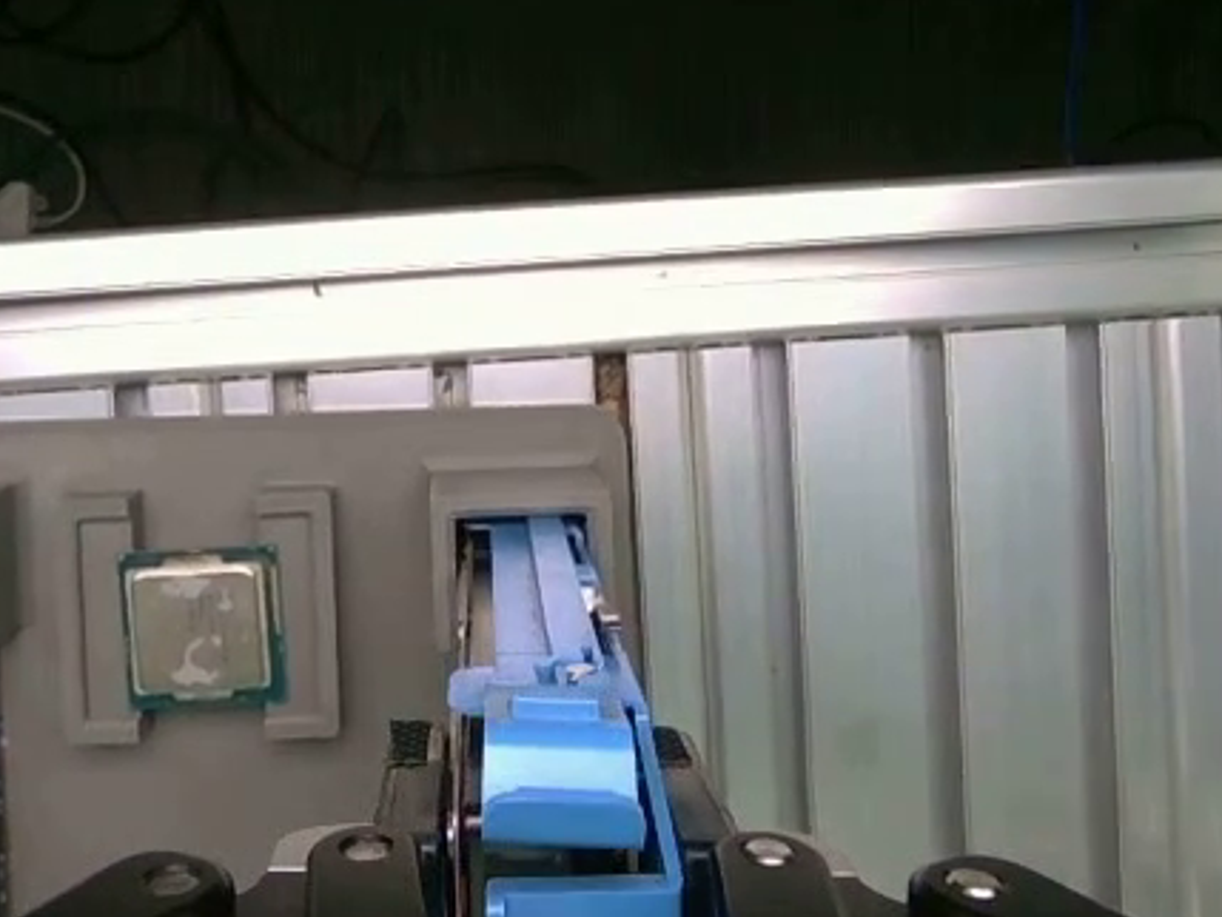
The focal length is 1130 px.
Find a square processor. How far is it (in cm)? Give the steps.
Location: (203, 636)
Edge pixels: (127, 633), (277, 623)
Apparent span = √((277 - 127)² + (633 - 623)²) = 150 px
Physical span ≈ 3.5 cm
Depth = focal length × physical span / apparent span = 1130 × 3.5 / 150 = 26.4 cm
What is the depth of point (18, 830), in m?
0.28
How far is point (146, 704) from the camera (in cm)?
26.5
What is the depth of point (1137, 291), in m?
0.28
